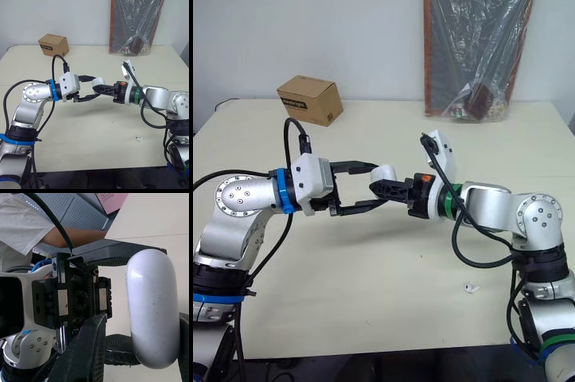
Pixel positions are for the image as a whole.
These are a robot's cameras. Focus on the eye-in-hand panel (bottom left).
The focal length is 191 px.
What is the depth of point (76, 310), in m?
0.146
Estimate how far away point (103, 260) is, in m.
0.117
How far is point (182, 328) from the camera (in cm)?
8.0
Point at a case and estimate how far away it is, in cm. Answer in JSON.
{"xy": [153, 309], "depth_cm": 7.5}
